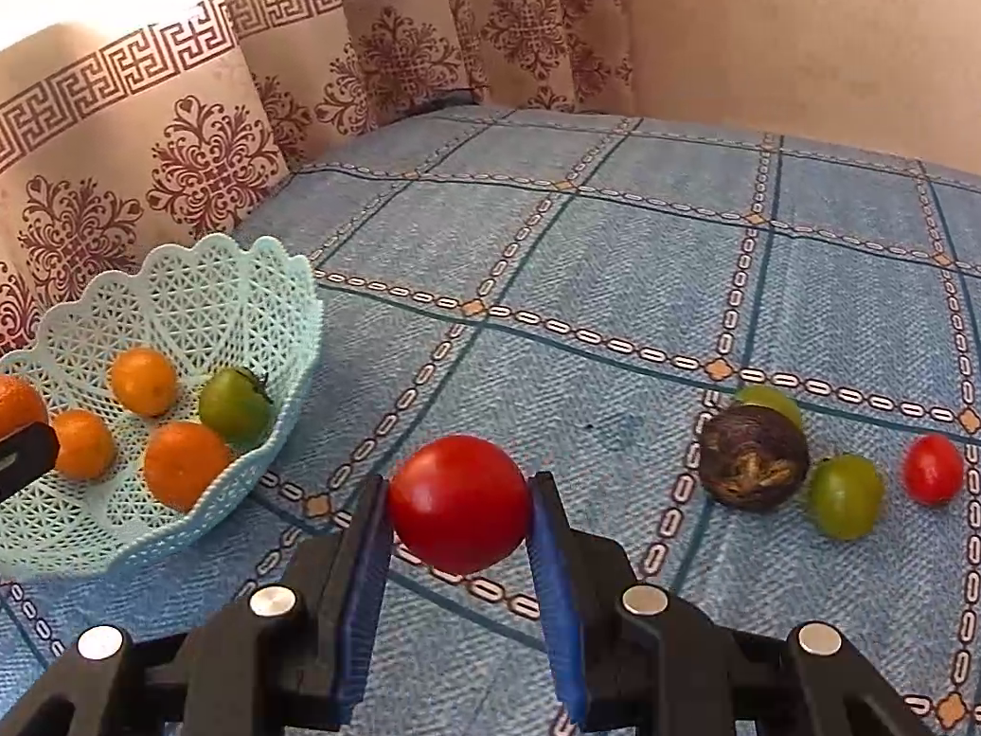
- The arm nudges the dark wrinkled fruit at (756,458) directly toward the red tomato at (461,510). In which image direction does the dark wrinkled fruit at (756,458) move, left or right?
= left
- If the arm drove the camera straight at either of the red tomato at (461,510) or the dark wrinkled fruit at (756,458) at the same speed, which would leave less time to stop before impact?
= the red tomato
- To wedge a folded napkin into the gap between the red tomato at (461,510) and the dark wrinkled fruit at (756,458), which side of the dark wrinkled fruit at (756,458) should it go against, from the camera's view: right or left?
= left
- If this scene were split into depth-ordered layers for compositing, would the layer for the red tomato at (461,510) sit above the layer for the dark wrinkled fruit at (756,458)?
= yes
